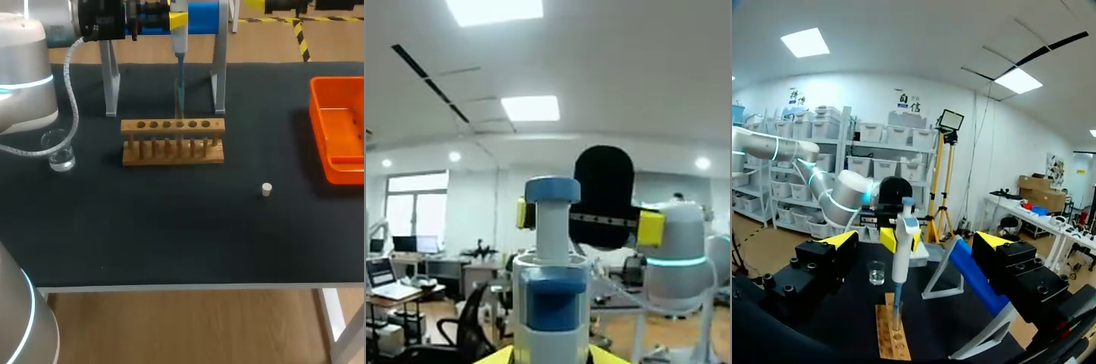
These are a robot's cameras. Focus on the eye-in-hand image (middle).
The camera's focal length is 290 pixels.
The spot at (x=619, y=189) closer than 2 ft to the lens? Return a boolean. true
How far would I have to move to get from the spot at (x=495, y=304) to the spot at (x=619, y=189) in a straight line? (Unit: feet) It comes to 7.7 ft.
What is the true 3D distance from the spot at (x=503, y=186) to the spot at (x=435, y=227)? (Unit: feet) It's about 5.3 ft.
